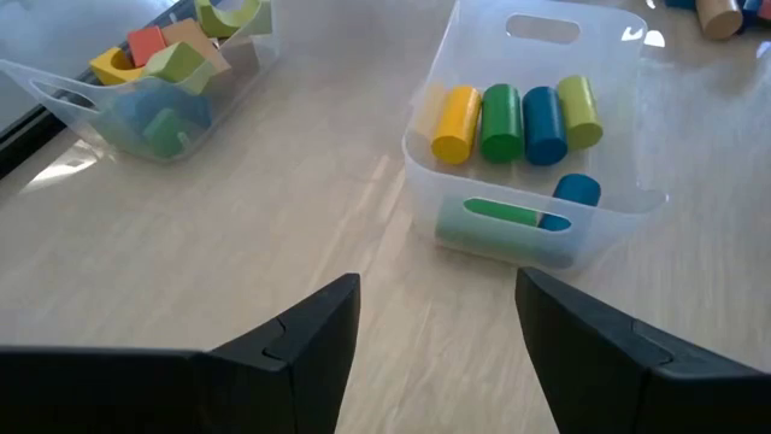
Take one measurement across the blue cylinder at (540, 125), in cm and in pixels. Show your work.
True size ≈ 2.8 cm
Endpoints: (525, 127), (564, 124)
Apparent size = √((564 − 525)² + (127 − 124)²) = 39 px
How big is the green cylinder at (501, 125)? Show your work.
True size ≈ 6.4 cm
Endpoints: (501, 84), (501, 162)
Apparent size = 162 − 84 = 78 px
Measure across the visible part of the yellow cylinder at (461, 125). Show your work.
True size ≈ 2.7 cm
Endpoints: (440, 119), (475, 130)
Apparent size = √((475 − 440)² + (130 − 119)²) = 37 px
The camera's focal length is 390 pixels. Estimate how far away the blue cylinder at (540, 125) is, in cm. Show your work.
Depth = focal length × true size / apparent size = 390 × 2.8 / 39 = 28.0 cm
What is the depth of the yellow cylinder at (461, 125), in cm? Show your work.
Depth = focal length × true size / apparent size = 390 × 2.7 / 37 = 28.5 cm
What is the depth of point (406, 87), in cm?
36.6
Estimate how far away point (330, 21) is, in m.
0.433
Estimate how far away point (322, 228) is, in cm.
27.9
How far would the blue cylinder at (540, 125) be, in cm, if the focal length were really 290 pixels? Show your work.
Depth = focal length × true size / apparent size = 290 × 2.8 / 39 = 20.8 cm
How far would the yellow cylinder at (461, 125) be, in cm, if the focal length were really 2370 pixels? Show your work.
Depth = focal length × true size / apparent size = 2370 × 2.7 / 37 = 172.9 cm
